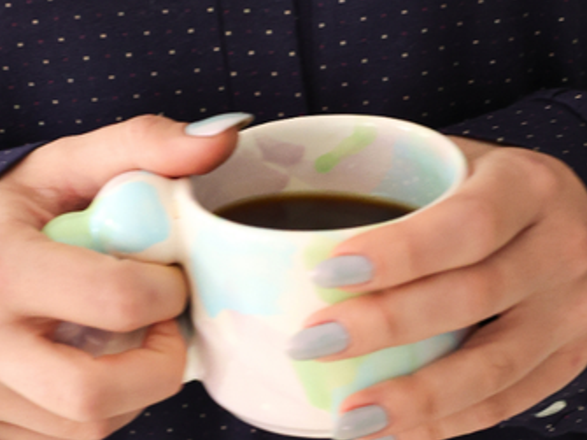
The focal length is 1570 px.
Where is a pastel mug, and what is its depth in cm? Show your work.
Location: (274, 260)
Edges: (84, 340), (431, 130)
Apparent size = √((431 - 84)² + (340 - 130)²) = 406 px
Real size ≈ 11.3 cm
Depth = focal length × real size / apparent size = 1570 × 11.3 / 406 = 43.7 cm
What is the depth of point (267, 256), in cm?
41.8
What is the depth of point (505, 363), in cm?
45.8
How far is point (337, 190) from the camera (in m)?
0.487
